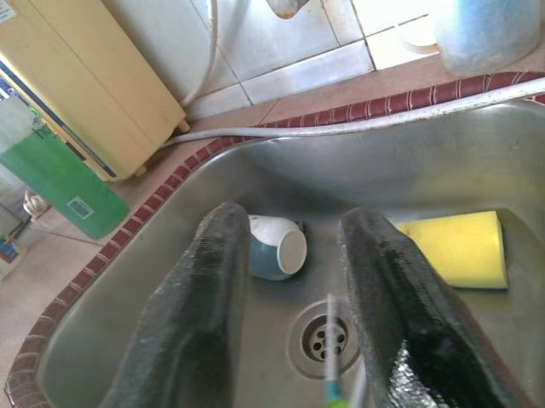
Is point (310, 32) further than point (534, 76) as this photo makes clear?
Yes

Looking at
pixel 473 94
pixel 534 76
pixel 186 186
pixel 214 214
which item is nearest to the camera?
pixel 214 214

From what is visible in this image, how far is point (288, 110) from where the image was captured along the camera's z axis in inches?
16.04

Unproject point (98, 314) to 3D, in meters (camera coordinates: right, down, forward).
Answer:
(-0.186, 0.124, 0.363)

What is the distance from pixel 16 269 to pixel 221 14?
45.9 cm

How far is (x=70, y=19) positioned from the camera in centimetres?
42.2

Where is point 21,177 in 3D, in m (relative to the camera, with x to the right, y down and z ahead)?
(-0.271, -0.023, 0.369)

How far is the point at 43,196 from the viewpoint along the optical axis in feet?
1.266

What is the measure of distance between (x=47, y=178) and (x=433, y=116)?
1.262 feet

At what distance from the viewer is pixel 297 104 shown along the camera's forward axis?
409 millimetres

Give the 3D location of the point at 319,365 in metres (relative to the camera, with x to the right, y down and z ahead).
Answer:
(0.046, 0.164, 0.335)

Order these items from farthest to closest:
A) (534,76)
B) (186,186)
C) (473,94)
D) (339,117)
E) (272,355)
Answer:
(186,186), (272,355), (339,117), (473,94), (534,76)

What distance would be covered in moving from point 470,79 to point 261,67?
0.256m

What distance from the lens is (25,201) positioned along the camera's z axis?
0.630 meters

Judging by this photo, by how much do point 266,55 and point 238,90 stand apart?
0.080 meters

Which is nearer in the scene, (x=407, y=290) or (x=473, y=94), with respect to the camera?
(x=407, y=290)

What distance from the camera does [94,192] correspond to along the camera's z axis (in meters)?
0.397

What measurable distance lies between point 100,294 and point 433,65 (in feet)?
1.322

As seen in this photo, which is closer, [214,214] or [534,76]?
[214,214]

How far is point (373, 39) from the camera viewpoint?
0.343 m

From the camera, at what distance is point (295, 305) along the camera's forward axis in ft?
1.314

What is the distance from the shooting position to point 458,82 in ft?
0.869

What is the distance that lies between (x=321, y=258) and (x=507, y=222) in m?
0.200
